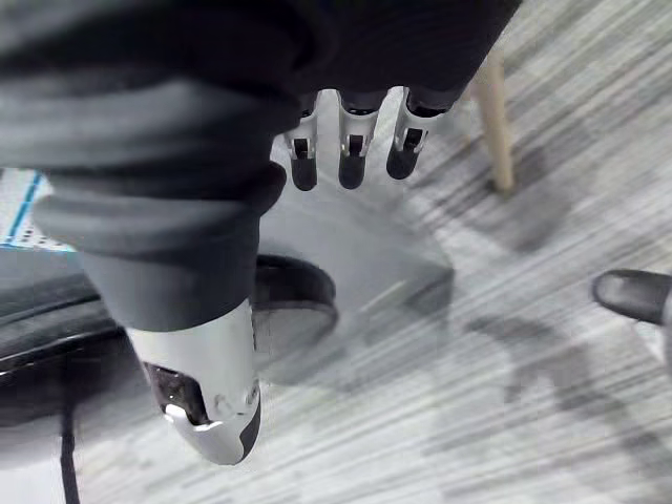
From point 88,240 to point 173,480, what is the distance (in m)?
1.218

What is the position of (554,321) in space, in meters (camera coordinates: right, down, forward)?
(0.362, 0.093, 0.500)

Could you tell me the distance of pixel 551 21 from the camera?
536 mm

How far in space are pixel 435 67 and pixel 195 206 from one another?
0.058 meters

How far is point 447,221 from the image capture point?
0.601 meters

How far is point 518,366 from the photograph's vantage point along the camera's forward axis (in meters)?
0.520

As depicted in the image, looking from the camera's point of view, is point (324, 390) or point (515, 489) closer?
point (515, 489)

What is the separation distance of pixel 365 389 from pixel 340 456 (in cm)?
15.9

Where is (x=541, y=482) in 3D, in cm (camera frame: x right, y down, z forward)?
(33.6, 34.3, 48.8)

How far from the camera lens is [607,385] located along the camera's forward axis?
1.503 feet

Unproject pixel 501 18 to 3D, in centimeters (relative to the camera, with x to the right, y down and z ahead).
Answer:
(3.6, -5.0, 6.4)

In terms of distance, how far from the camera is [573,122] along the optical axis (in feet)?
1.665

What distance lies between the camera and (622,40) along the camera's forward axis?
481 millimetres

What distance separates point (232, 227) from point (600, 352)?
60.1 centimetres

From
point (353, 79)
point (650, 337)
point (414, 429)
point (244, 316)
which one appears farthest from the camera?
point (414, 429)

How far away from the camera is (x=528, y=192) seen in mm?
533

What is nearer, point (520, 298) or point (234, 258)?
point (234, 258)

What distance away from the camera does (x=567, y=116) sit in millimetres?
513

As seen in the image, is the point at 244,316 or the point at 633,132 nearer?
the point at 244,316

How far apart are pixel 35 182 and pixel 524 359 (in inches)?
24.46

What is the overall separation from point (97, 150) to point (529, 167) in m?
0.634

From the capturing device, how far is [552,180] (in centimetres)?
51.6

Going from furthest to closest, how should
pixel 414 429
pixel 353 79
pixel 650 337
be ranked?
pixel 414 429 → pixel 650 337 → pixel 353 79
